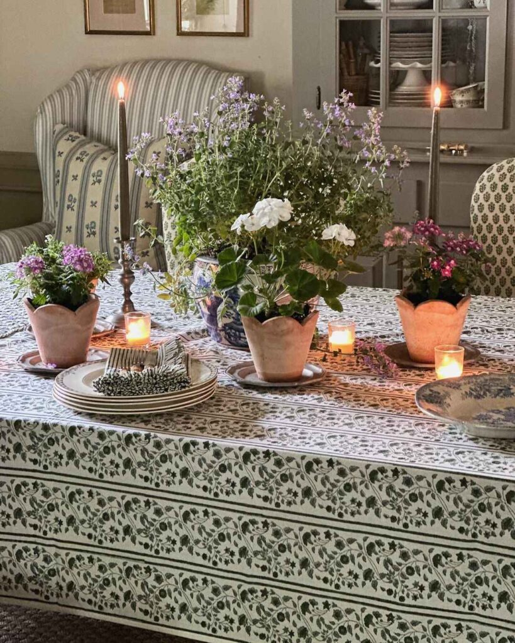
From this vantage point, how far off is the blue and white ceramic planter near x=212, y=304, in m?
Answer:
2.722
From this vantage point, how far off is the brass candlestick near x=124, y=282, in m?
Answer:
2.967
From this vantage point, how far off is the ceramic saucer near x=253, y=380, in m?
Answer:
2.551
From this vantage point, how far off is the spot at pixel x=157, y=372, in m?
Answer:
2.481
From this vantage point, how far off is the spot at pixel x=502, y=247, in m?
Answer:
3.508
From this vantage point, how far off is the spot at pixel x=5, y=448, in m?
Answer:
2.393
